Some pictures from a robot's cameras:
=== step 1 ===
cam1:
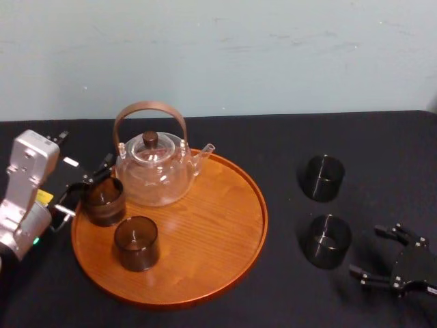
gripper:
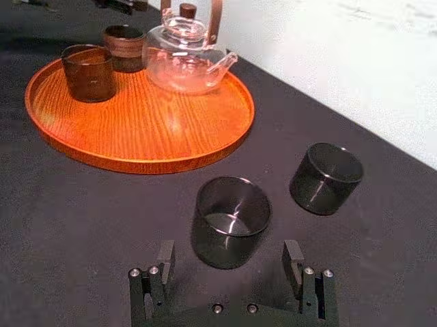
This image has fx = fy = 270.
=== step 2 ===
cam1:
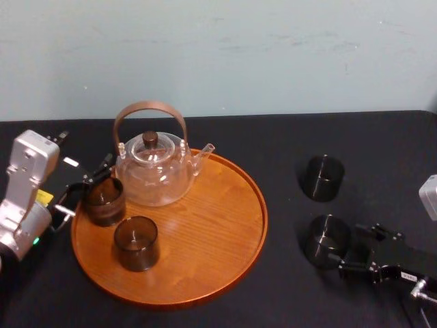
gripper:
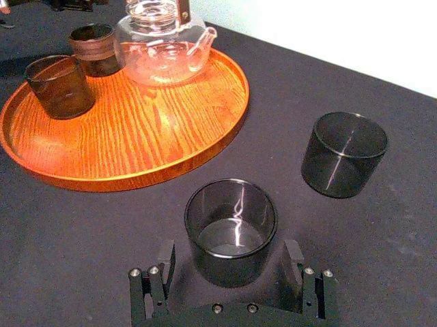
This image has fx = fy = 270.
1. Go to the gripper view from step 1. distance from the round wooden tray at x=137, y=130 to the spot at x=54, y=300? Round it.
22 cm
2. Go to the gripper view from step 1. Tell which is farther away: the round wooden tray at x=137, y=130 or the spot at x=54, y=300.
the round wooden tray at x=137, y=130
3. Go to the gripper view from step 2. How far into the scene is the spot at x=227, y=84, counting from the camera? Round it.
40 cm
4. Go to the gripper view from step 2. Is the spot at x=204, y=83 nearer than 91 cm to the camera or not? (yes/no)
yes
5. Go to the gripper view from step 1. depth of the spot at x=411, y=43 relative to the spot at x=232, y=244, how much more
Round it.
18 cm
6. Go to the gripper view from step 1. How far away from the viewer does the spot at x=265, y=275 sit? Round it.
25 cm
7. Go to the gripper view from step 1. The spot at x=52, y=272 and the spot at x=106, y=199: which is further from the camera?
the spot at x=106, y=199
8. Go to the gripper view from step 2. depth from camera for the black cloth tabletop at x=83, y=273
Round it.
22 cm
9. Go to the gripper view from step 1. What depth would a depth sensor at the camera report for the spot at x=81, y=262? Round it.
23 cm
